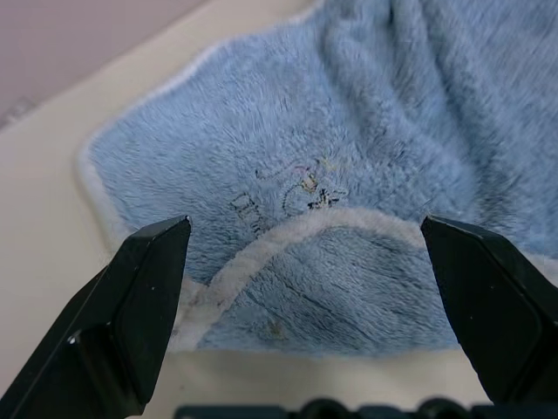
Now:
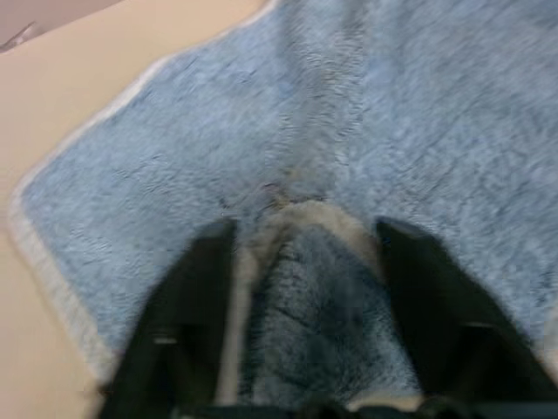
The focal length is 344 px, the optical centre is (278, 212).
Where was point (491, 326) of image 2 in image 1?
on the gripper
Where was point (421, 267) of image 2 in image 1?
on the gripper
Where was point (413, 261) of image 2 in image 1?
on the gripper
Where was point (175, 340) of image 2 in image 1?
on the gripper
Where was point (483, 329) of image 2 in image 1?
on the gripper
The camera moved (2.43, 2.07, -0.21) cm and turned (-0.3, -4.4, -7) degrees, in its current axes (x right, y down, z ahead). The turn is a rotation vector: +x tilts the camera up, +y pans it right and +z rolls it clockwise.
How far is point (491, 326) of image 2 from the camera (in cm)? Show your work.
In image 1: it moves with the camera, so can't triangulate
Depth: about 6.4 cm
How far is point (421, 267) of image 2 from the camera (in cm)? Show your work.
In image 1: it moves with the camera, so can't triangulate
Depth: about 7.8 cm
